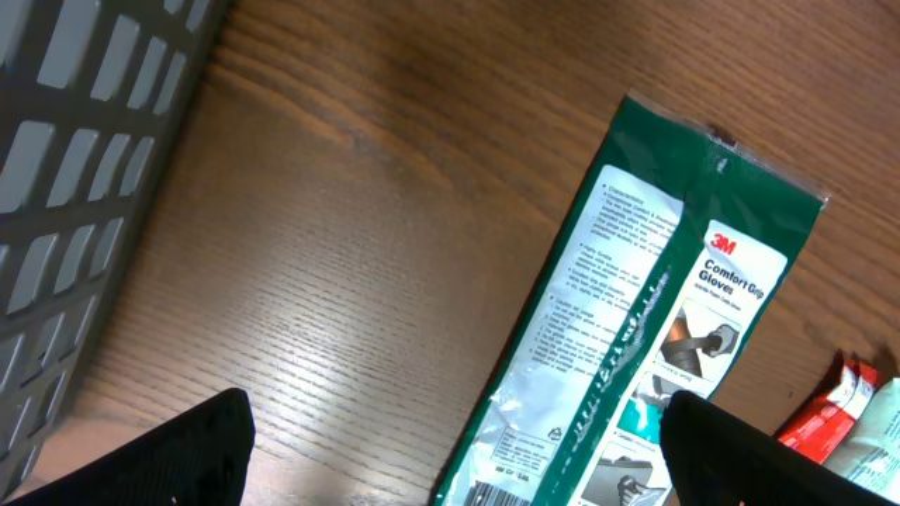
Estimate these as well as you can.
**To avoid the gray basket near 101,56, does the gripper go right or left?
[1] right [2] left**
1

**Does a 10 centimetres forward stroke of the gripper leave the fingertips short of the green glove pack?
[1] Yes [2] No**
1

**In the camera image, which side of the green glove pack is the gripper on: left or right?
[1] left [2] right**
1

